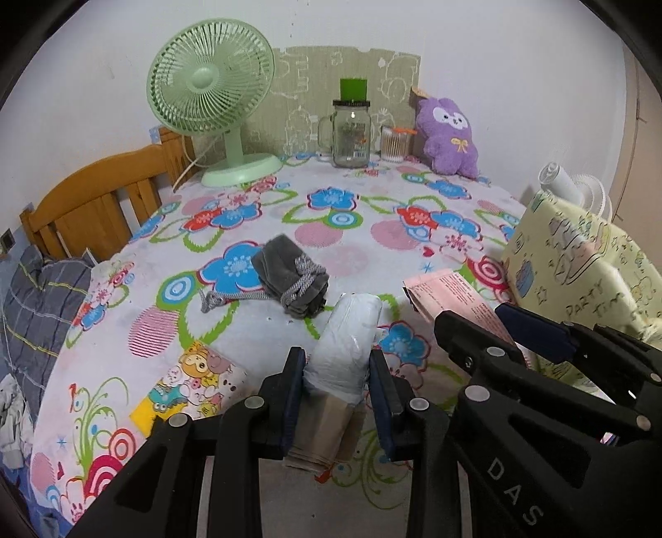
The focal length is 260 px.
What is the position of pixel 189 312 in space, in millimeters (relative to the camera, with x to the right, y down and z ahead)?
(-126, 20, 197)

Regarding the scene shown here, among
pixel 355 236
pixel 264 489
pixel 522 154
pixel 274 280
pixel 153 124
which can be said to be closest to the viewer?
pixel 264 489

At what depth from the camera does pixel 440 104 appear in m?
0.45

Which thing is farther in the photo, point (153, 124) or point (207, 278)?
point (153, 124)

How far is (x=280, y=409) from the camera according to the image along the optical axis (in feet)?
0.25

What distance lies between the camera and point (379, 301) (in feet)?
0.43

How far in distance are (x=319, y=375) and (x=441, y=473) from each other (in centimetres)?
6.7

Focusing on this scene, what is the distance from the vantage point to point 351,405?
0.10 metres

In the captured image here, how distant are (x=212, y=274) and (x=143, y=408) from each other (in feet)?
0.49

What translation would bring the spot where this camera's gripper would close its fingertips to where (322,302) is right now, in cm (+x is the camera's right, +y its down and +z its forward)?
(-0.9, -2.4, 6.5)

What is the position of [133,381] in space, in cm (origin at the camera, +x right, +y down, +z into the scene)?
(-15.6, 7.2, 14.3)

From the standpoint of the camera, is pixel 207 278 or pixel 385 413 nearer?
pixel 385 413

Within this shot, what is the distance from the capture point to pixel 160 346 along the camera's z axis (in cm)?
17.0

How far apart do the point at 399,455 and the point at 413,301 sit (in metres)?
0.10

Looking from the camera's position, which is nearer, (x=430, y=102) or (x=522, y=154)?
(x=430, y=102)

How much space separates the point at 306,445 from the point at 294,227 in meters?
0.25

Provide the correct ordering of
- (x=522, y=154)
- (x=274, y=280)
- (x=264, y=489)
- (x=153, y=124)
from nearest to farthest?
1. (x=264, y=489)
2. (x=274, y=280)
3. (x=153, y=124)
4. (x=522, y=154)

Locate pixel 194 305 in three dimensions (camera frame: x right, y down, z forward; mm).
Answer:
(-124, 14, 203)

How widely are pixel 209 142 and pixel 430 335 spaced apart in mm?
632

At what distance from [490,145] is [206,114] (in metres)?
0.72

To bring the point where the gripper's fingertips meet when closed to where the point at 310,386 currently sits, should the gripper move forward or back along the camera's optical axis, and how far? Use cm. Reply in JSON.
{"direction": "back", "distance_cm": 3.0}

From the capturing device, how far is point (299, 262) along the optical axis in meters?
0.17

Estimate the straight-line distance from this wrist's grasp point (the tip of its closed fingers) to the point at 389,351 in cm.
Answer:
5.7

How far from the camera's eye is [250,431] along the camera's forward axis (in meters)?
0.07

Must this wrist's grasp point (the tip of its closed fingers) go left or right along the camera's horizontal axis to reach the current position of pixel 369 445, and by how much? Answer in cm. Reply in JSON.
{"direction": "right", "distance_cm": 2.0}

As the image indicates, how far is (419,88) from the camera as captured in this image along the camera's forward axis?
1.471ft

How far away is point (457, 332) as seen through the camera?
10.4 cm
